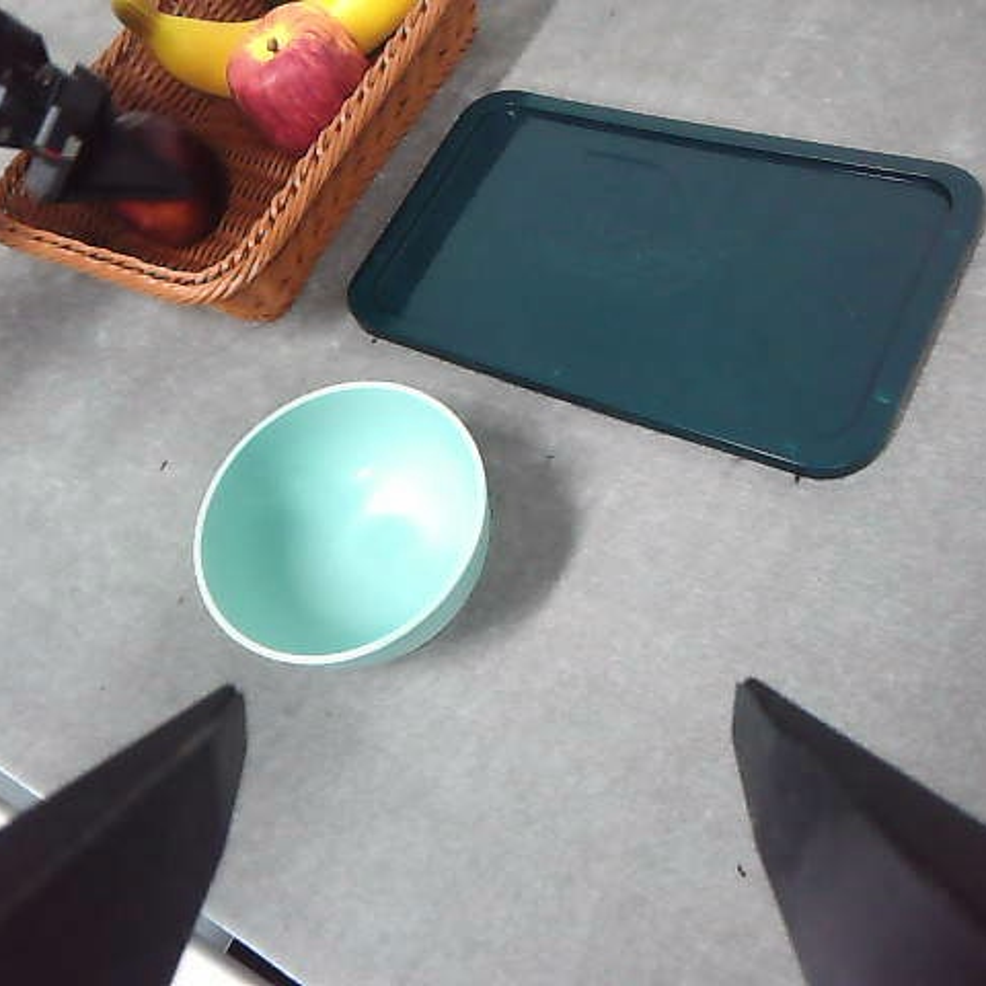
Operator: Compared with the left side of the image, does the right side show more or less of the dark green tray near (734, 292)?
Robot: More
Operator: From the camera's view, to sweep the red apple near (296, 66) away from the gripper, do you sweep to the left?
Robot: Yes
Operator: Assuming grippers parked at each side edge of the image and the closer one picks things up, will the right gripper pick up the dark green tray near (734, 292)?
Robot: Yes
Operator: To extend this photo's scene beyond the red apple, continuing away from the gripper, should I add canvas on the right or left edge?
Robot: Left
